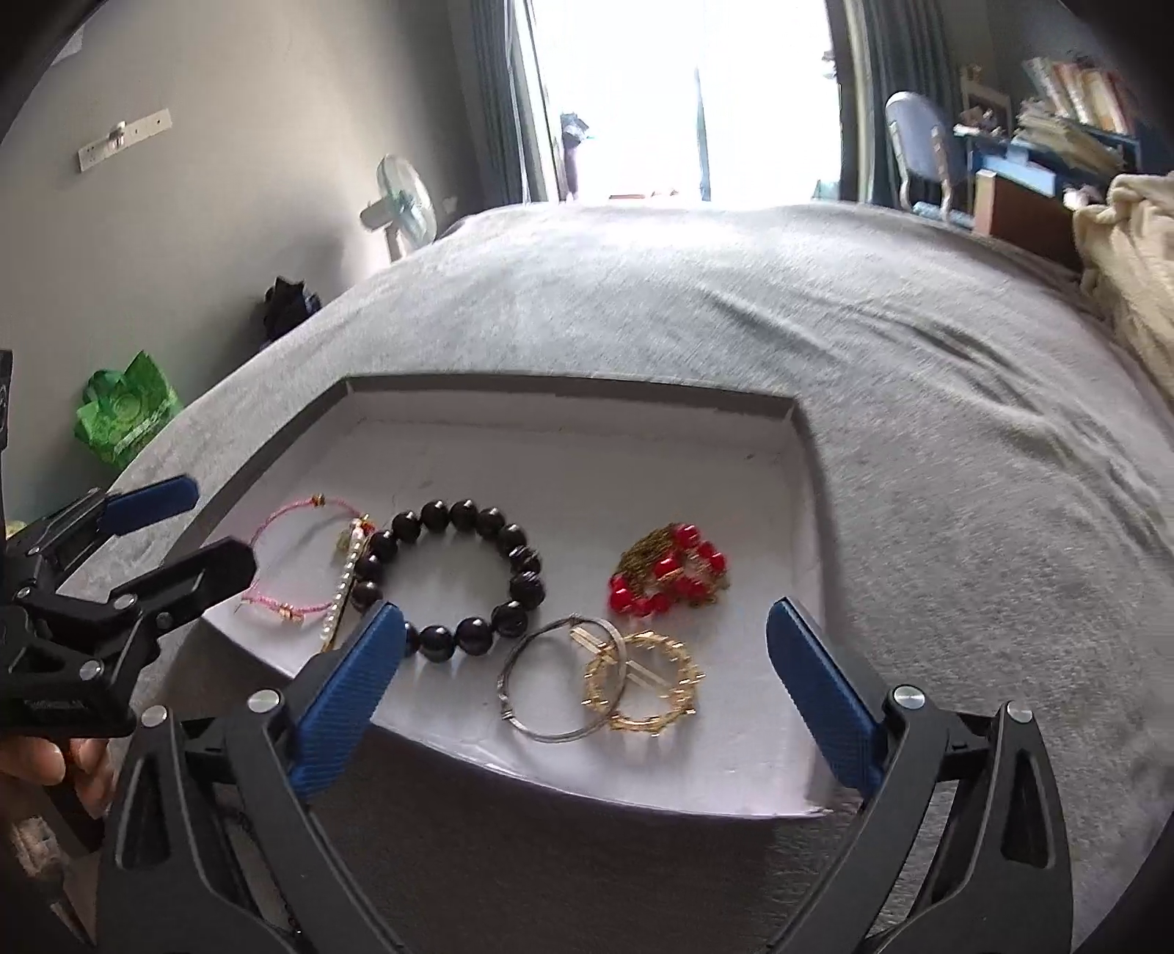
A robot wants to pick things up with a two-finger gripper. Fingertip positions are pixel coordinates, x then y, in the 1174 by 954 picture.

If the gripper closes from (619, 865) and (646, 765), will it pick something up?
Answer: Yes

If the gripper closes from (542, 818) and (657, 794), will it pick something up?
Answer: No

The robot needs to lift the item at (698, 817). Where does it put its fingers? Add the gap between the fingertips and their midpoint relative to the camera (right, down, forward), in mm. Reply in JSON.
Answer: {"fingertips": [[592, 846], [611, 771]], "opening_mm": 26, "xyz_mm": [6, 97, 108]}

